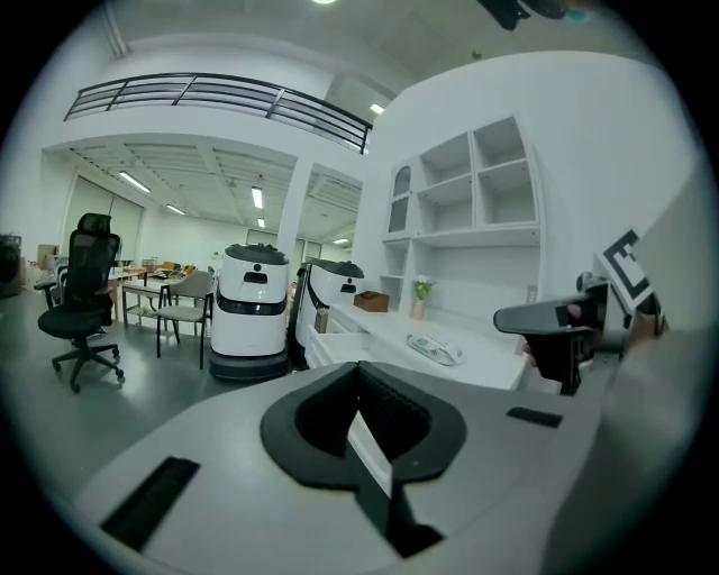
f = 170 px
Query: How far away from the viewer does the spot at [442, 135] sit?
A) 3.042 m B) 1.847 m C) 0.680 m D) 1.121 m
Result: D
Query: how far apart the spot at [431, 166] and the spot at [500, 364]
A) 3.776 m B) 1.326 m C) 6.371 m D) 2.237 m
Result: B
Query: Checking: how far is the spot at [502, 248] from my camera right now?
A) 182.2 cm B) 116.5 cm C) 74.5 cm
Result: C
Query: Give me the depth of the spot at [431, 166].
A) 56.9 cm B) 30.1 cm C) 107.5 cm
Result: C
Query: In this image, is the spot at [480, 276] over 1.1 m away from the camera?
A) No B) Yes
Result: A
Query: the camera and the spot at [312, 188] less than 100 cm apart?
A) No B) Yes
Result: A
